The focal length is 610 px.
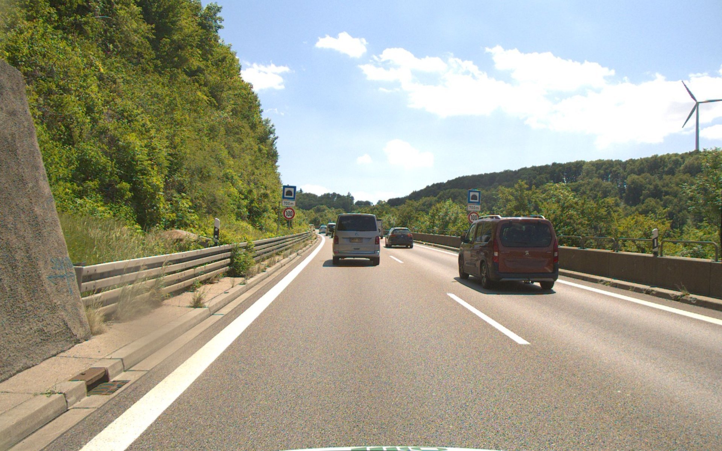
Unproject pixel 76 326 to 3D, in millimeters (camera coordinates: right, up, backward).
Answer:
(-3257, -1117, -6802)

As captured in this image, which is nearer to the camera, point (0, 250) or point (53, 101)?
point (0, 250)

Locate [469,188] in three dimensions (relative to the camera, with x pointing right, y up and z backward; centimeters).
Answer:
(656, 204, -3890)

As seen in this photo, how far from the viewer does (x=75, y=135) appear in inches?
601

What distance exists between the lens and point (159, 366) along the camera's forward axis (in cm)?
643

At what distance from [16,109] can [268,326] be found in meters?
4.34

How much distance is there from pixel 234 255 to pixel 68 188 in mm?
4303

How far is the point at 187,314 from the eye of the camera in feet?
30.9

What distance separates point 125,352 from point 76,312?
87 centimetres

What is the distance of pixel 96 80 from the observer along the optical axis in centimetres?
1930

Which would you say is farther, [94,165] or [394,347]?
[94,165]

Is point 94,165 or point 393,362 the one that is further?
point 94,165

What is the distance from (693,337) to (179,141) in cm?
1926

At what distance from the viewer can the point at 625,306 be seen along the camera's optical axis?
12.1m

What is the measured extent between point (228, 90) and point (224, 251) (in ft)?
104

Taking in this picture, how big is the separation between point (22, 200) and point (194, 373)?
8.29ft

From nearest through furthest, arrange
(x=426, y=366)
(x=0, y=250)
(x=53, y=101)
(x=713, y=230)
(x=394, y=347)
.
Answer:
(x=0, y=250) < (x=426, y=366) < (x=394, y=347) < (x=53, y=101) < (x=713, y=230)

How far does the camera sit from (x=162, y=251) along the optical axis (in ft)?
38.1

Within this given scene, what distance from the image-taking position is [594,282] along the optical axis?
56.6ft

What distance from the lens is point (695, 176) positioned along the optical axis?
25479mm

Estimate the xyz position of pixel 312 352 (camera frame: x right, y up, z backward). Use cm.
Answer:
(-65, -148, -723)

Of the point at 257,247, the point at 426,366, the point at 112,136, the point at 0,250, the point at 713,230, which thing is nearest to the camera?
the point at 0,250

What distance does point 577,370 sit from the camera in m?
6.49
